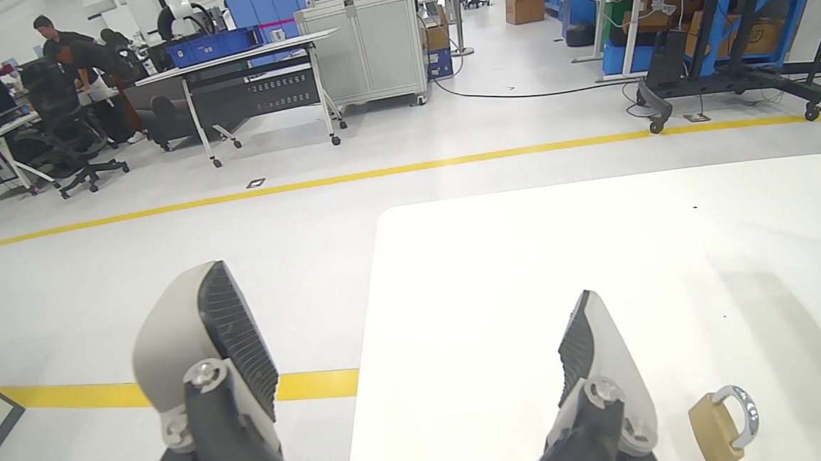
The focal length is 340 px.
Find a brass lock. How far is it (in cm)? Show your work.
Pixel: (717, 435)
Opposite edges: (710, 393), (742, 457)
Apparent span = sqrt((742 - 710)^2 + (457 - 393)^2) = 72 px
Actual span: about 4.4 cm
Depth = focal length * actual span / apparent span = 340 * 4.4 / 72 = 20.8 cm
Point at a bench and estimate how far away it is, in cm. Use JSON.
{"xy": [540, 255], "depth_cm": 40.1}
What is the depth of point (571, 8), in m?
3.58
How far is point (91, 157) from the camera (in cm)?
315.8
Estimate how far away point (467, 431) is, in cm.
27.8
